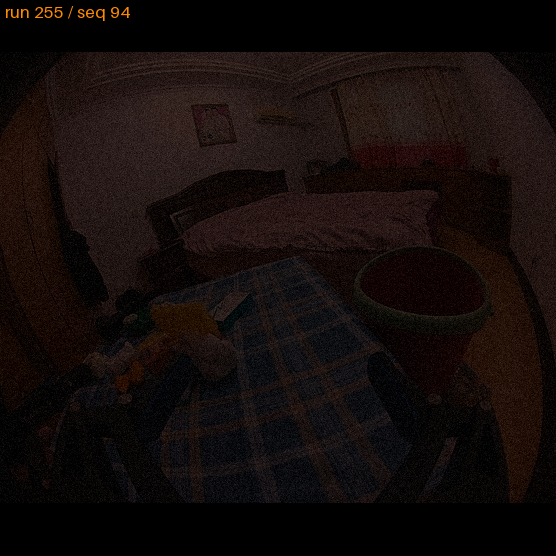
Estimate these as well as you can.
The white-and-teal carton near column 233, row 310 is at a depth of 0.350 metres.
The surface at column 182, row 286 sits 1.931 metres from the camera.
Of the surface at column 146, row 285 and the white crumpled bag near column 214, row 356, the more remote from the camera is the surface at column 146, row 285.
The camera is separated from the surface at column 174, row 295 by 0.532 metres.
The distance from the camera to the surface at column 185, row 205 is 2.070 metres.
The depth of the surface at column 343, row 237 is 0.817 metres.
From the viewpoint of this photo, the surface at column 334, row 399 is 0.186 metres away.
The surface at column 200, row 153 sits 2.045 metres from the camera.
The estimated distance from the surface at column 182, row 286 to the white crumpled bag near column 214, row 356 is 1.910 metres.
